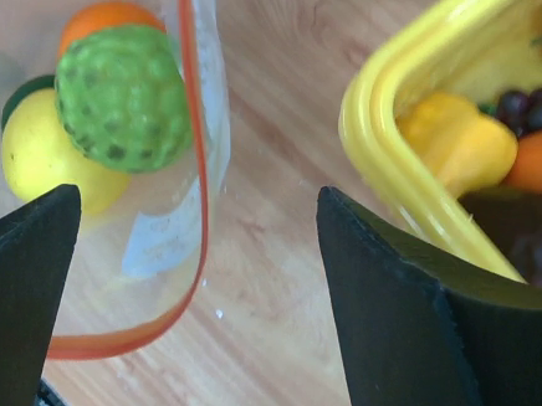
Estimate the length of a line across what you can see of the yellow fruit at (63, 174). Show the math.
Real size ≈ 7.6 cm
Edges: (11, 115), (98, 214)
Apparent size = √((98 - 11)² + (214 - 115)²) = 132 px
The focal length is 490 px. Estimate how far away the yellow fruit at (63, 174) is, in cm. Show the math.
Distance from the camera = focal length · real size / apparent size = 490 · 7.6 / 132 = 28.2 cm
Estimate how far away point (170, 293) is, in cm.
37.9
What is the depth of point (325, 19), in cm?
38.8
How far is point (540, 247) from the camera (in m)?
0.234
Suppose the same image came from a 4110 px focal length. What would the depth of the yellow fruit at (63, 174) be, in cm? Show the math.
Distance from the camera = focal length · real size / apparent size = 4110 · 7.6 / 132 = 236.6 cm
